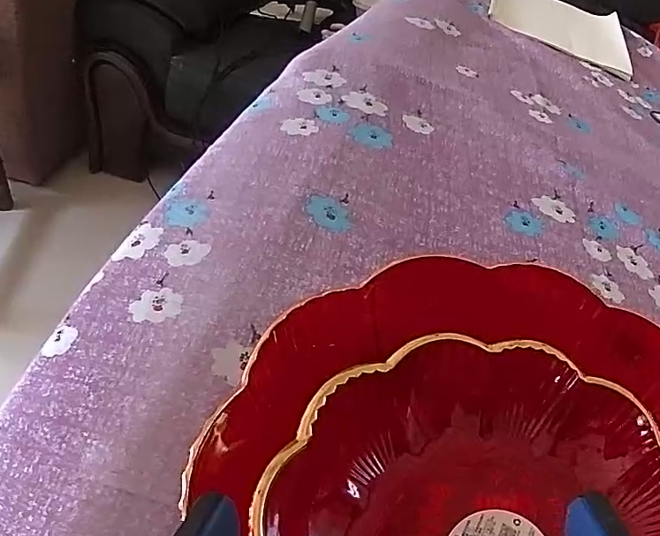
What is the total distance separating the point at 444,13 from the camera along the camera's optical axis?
489 millimetres

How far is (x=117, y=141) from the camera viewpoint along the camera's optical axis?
1.327 meters

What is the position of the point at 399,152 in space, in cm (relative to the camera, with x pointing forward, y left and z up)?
(30.2, -3.8, 6.6)

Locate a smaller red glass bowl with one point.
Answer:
(460,519)

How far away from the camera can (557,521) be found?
0.550 feet

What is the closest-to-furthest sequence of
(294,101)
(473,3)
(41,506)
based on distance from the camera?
(41,506), (294,101), (473,3)

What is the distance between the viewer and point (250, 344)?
197mm

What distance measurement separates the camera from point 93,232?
1.260 m

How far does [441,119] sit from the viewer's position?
0.340 m

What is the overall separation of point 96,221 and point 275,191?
117.8cm

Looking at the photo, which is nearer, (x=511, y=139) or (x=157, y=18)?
(x=511, y=139)

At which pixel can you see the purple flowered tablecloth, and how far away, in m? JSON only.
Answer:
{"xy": [407, 184], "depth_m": 0.285}

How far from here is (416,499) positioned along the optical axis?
168 millimetres

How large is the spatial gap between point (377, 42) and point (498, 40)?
0.536 ft

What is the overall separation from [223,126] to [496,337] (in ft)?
3.590

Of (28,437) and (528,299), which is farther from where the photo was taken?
(528,299)

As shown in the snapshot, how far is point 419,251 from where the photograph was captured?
25.3 cm

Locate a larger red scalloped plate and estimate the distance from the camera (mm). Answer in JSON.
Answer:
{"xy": [496, 307], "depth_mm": 189}

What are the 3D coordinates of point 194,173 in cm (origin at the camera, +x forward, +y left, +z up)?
(26.8, 6.9, 4.9)

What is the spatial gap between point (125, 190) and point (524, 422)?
4.466ft
